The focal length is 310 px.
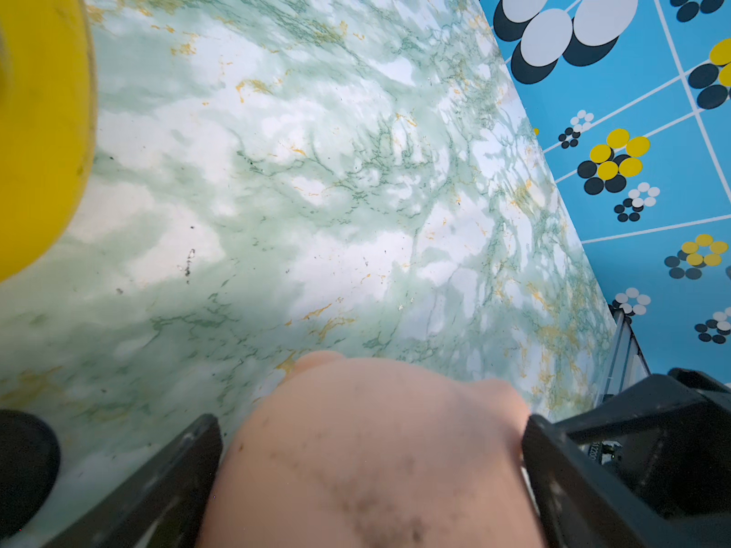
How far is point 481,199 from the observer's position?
12.70 inches

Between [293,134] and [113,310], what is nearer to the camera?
[113,310]

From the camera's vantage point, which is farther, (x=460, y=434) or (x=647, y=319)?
(x=647, y=319)

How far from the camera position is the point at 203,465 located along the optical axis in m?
0.091

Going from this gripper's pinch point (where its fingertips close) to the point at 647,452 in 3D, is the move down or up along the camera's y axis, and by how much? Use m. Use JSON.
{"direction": "down", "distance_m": 0.030}

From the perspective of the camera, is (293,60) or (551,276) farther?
(551,276)

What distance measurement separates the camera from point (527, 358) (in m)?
0.301

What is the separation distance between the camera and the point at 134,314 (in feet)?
0.392

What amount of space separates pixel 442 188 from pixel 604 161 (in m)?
0.399

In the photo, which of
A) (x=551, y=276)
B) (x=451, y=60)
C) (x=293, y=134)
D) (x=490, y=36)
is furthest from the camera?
(x=490, y=36)

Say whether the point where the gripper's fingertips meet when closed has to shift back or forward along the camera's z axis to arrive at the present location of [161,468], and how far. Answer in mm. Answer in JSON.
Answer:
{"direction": "back", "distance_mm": 22}

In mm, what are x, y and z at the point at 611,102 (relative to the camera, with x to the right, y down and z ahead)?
(384, -252, 468)

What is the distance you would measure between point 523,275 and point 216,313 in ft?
1.043

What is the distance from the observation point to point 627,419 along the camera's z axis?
0.131 m

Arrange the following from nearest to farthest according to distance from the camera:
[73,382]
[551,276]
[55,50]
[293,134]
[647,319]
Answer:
1. [55,50]
2. [73,382]
3. [293,134]
4. [551,276]
5. [647,319]

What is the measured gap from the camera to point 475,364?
247 millimetres

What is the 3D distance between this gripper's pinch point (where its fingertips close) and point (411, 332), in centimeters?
11.8

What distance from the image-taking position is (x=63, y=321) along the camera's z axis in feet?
0.351

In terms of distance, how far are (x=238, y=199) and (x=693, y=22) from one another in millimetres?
616

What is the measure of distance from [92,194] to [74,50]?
0.071 meters

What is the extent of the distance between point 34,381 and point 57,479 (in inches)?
1.17

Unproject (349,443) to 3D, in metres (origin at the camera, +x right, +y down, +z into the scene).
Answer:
(-0.004, 0.038, 0.076)

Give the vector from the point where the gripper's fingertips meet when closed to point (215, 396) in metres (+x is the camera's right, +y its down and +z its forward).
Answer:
(-0.063, 0.002, 0.033)

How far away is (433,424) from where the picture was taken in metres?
0.082

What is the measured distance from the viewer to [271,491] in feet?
0.236

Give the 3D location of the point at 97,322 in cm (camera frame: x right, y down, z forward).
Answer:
(-9.7, 1.6, 11.2)
